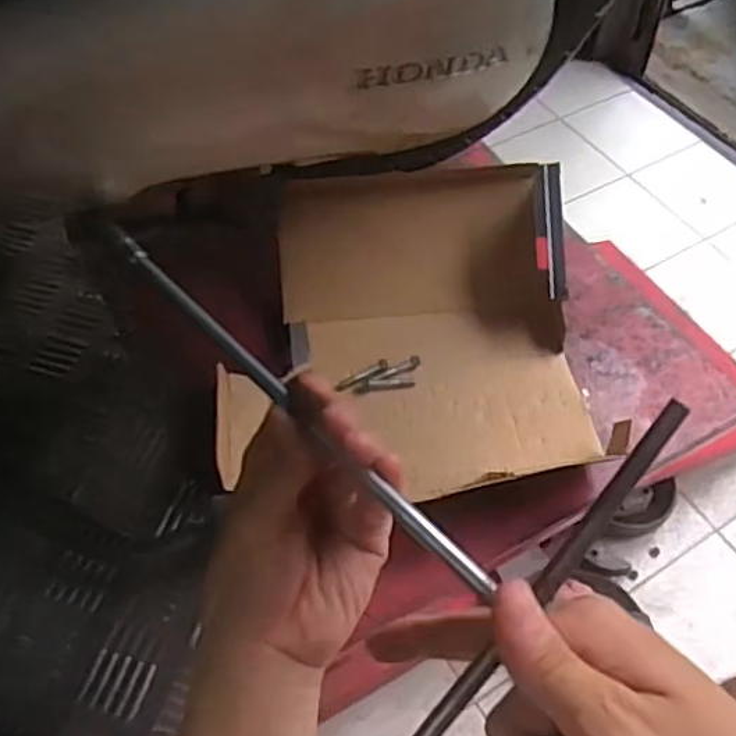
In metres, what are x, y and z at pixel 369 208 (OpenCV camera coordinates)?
(0.001, -0.122, 0.590)

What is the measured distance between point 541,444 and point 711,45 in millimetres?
1460

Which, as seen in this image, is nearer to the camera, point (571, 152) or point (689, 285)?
point (689, 285)

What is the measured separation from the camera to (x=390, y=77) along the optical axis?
1.201 ft

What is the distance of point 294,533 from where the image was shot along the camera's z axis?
32.2cm

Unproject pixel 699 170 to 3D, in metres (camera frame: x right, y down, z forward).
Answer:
(0.591, -0.353, 1.368)

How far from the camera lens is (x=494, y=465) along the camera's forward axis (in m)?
0.531

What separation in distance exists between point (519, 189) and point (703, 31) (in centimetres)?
138.1

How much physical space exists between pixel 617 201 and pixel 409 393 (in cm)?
91.9

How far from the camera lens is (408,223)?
0.597 m

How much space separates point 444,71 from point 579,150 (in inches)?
43.45

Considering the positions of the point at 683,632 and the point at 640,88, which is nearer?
the point at 683,632

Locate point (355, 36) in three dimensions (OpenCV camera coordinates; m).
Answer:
(-0.006, -0.150, 0.350)

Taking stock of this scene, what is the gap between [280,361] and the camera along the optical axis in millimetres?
586

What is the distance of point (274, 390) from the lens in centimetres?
31.6

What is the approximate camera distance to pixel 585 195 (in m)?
1.346

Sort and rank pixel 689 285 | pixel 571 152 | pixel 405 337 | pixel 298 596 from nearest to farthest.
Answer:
pixel 298 596 < pixel 405 337 < pixel 689 285 < pixel 571 152

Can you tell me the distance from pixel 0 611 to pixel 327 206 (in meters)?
0.344

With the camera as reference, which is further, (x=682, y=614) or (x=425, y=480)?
(x=682, y=614)

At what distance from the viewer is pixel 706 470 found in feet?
3.354

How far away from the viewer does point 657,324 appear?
61.6cm

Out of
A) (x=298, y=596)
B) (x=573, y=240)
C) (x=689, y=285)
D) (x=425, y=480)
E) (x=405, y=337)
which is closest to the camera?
(x=298, y=596)
